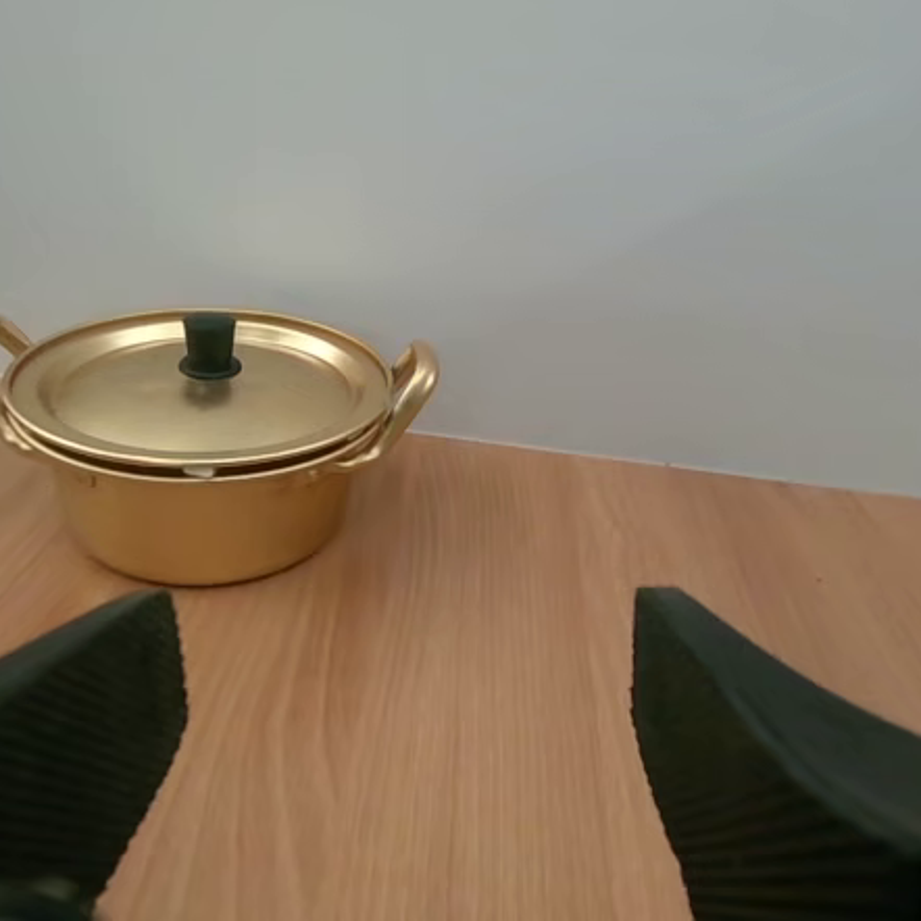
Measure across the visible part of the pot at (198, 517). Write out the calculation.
Physical size ≈ 12.5 cm
Edge pixels: (190, 311), (190, 586)
Apparent size = 586 - 311 = 275 px
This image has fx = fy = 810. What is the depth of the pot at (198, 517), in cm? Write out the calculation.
Depth = focal length · physical size / apparent size = 810 · 12.5 / 275 = 36.8 cm
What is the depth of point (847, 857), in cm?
6.0
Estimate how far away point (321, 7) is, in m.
0.406
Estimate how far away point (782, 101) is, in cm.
41.8
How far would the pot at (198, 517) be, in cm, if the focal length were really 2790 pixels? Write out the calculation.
Depth = focal length · physical size / apparent size = 2790 · 12.5 / 275 = 126.8 cm
